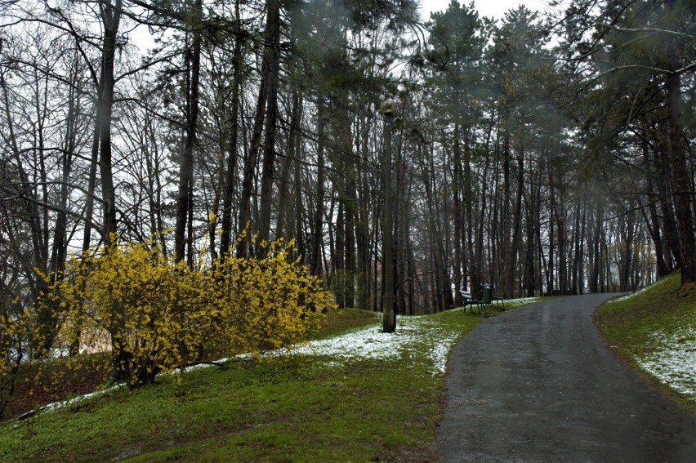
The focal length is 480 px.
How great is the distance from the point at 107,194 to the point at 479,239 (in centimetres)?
2282

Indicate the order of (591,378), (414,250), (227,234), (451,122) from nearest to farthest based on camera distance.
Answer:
(591,378)
(227,234)
(451,122)
(414,250)

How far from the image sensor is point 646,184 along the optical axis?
22438mm

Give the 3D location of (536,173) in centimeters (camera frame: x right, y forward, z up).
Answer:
(1129, 2866, 348)

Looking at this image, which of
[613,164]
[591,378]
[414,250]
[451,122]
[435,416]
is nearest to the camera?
[435,416]

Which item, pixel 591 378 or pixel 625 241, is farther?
pixel 625 241

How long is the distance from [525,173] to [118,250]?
92.0 ft

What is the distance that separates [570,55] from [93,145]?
13476 millimetres

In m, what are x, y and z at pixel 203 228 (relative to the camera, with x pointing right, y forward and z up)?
(-4.86, 16.09, 0.11)

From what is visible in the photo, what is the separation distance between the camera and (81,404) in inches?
286

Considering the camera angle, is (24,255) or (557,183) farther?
(557,183)

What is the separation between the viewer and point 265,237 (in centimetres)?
1096

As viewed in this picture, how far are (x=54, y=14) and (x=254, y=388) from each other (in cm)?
653

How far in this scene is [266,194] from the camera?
1074 cm

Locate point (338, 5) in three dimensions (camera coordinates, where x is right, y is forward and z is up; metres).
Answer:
(-0.15, 7.62, 3.61)

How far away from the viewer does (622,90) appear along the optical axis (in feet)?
40.2

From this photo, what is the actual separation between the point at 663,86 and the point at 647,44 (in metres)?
4.29

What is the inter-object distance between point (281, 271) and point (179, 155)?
31.3 ft

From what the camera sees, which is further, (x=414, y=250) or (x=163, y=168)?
(x=414, y=250)

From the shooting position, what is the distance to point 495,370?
7.93m

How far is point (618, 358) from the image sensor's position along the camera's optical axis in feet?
29.0

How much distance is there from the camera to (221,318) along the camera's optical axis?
747 cm

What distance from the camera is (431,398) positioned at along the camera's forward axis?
20.8ft
